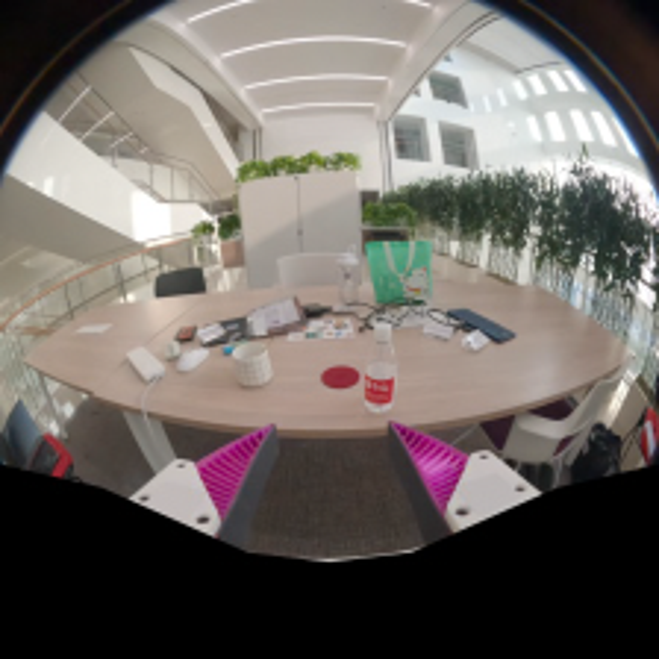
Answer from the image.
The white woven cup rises 74 millimeters from the tabletop.
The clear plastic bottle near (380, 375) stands 168 millimeters high.
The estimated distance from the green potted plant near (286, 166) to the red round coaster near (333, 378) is 3140 millimeters.
